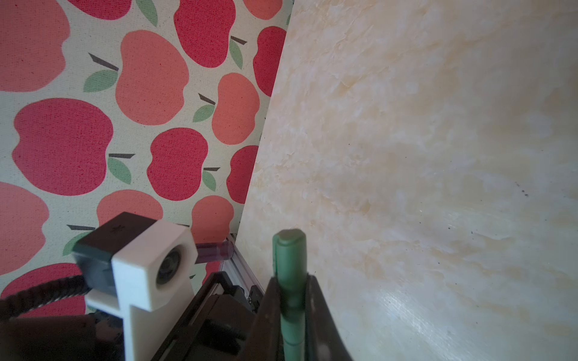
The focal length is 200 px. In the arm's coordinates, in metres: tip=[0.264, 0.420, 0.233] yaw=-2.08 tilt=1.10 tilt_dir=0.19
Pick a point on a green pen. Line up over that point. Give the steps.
Green pen: at (290, 241)
Where the gripper would land: (441, 254)
Error right in the picture: about 0.017 m, ignoring height (the point only appears left of the landing spot because of the viewpoint)
Error up in the picture: about 0.020 m
Picture right, in the arm's axes = (cos(yaw), sin(yaw)) = (cos(-2.08), sin(-2.08)) = (-0.487, -0.873)
Picture up, in the arm's axes = (-sin(yaw), cos(yaw)) = (0.873, -0.487)
Move = error right * picture right + error up * picture up = 0.017 * (-0.487, -0.873) + 0.020 * (0.873, -0.487) = (0.009, -0.025) m
Target = tip + move = (0.264, 0.420) + (0.009, -0.025) = (0.273, 0.395) m
Length of the move = sqrt(0.009^2 + (-0.025)^2) = 0.027 m
Lined up already (within 0.02 m)? 0.027 >= 0.02, so no
